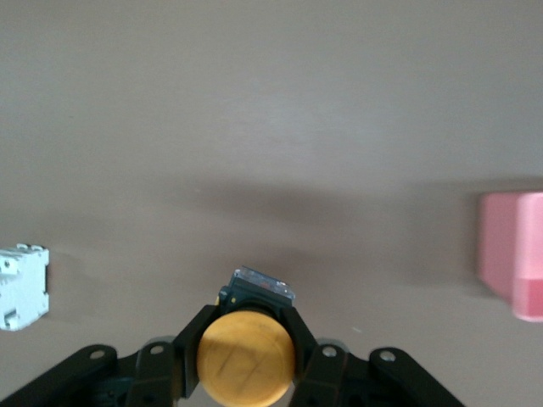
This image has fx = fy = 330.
- Need depth of the spot at pixel [53, 17] from the camera.
- 327 mm
- Where along the depth axis is the spot at pixel [132, 229], counting from the camera?
- 353 mm
- I want to know how far the spot at pixel [422, 86] is from the camera.
- 318 mm
- In the actual world, the spot at pixel [75, 258] is how far from the spot at pixel [422, 86]?
- 406 mm
